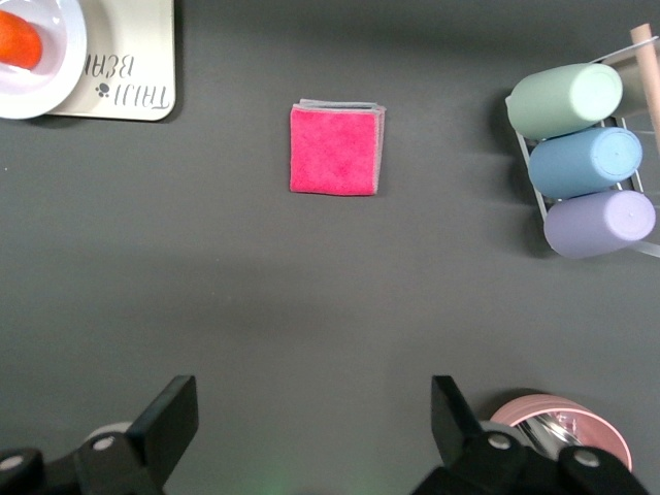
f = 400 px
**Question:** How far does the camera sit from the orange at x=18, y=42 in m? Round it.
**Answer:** 0.51

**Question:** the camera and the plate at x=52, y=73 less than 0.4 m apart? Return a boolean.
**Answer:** False

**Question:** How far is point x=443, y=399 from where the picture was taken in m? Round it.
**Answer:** 0.13

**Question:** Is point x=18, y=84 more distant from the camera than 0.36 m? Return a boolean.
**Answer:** True

